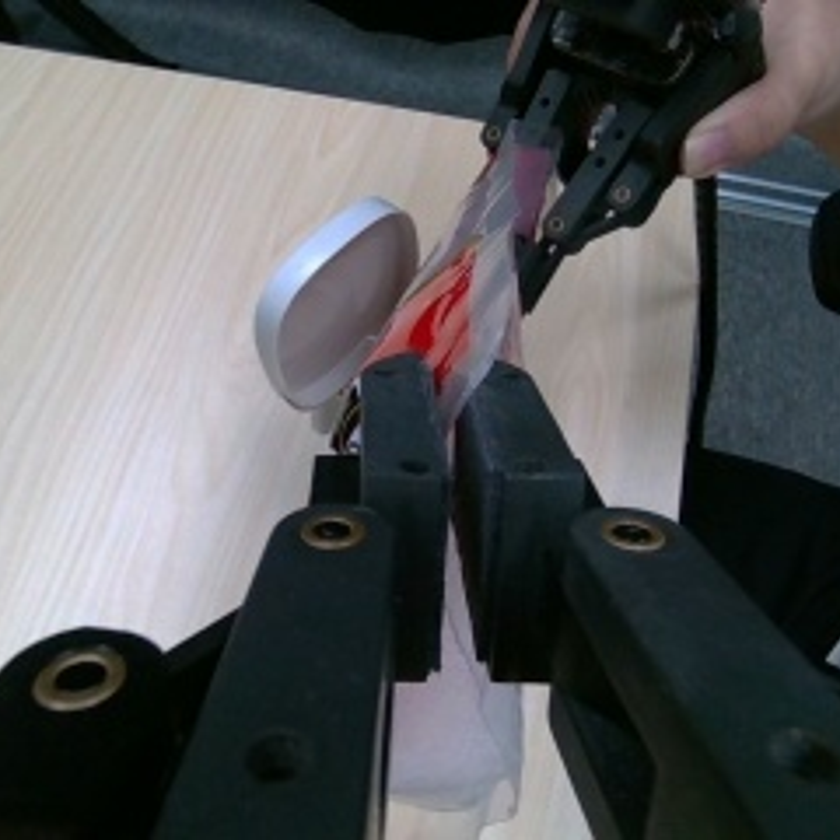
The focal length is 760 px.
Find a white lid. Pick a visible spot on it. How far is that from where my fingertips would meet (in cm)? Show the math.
Where the fingertips would meet: at (459, 433), depth ≈ 11.2 cm
White lid: at (327, 302), depth ≈ 26.8 cm
Forward = object depth - fingertip depth = 26.8 - 11.2 = 15.6 cm
Right of the fingertips ≈ -3.2 cm
Down from the fingertips ≈ -4.3 cm
Total distance = √(forward² + right² + down²) = √(15.6² + (-3.2)² + (-4.3)²) = 16.5 cm
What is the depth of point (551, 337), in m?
0.443
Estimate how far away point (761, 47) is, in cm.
24.7
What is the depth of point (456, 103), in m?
1.304
